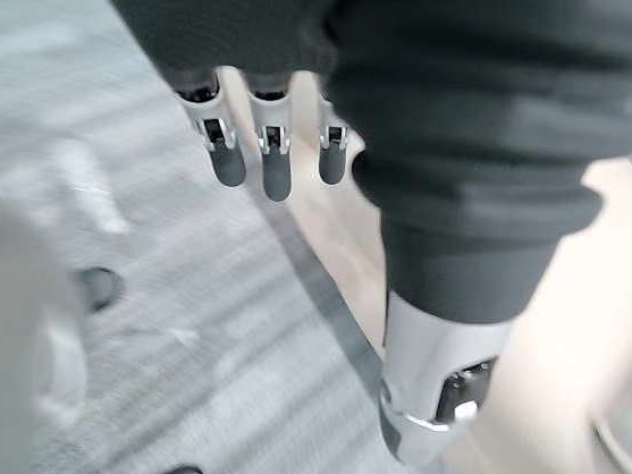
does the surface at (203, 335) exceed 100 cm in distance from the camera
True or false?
False

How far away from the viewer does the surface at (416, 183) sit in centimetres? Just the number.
6.2

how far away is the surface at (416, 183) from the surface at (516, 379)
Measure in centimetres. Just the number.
31.5

